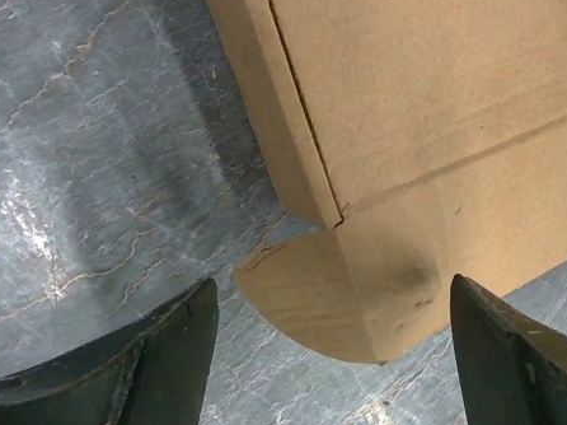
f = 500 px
How far ahead of the fingertips is the plain brown cardboard paper box seen at (468, 93), measured along the gripper's pointing direction?
a: 0.01 m
b: 0.04 m
c: 0.02 m
Answer: b: 0.04 m
Please say if the plain brown cardboard paper box seen at (468, 93) is on the left or right of the tool.
a: left
b: right
Answer: b: right
